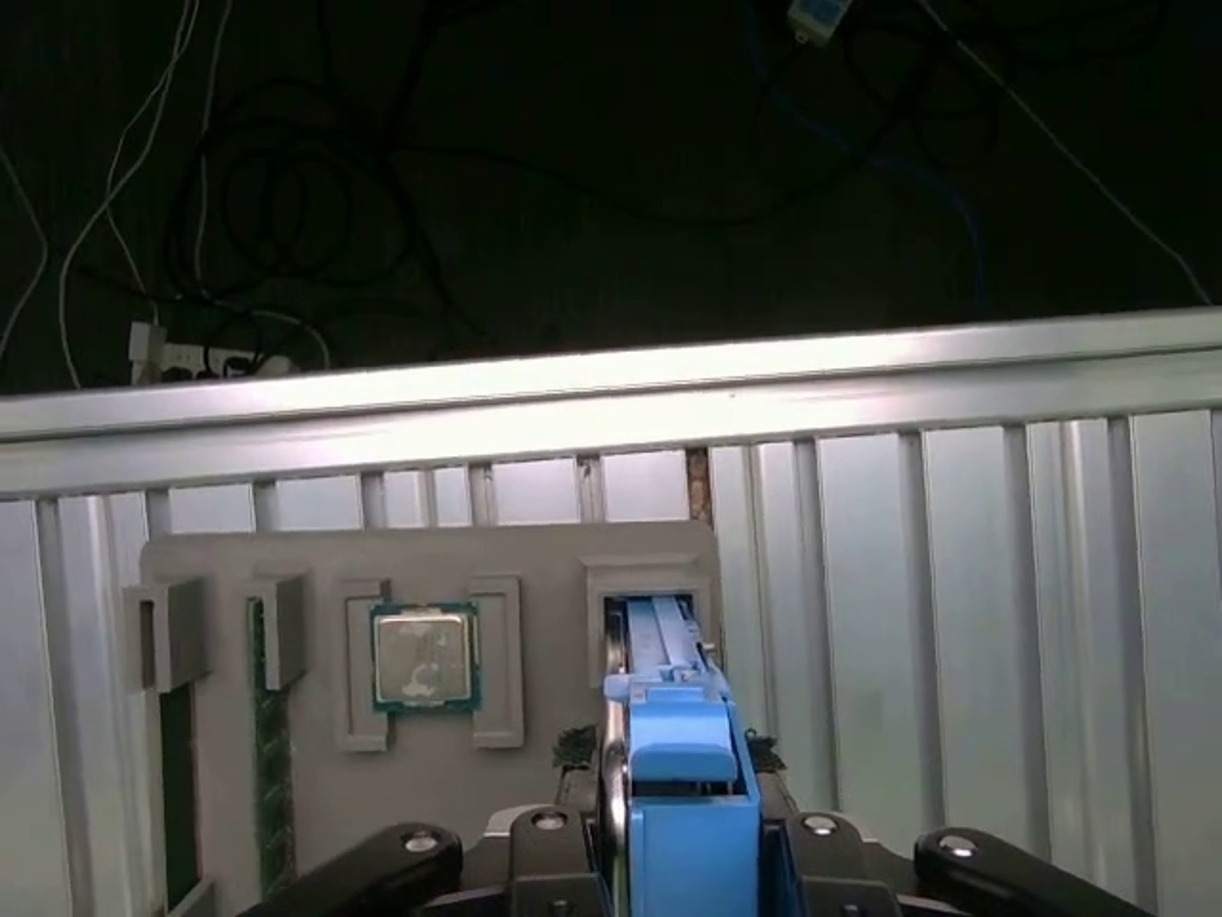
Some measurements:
In camera coordinates, the disk at pixel 678,755 has a depth of 13 centimeters.
The vector from the green memory stick at pixel 273,767 to the ribbed metal table at pixel 955,575 has a length of 25 centimeters.
The span of the processor chip at pixel 424,660 from edge to edge is 3 centimeters.
The Euclidean distance from the grey holder at pixel 231,562 to the disk at pixel 678,755 measures 20 centimeters.
The green memory stick at pixel 273,767 is at a depth of 26 centimeters.
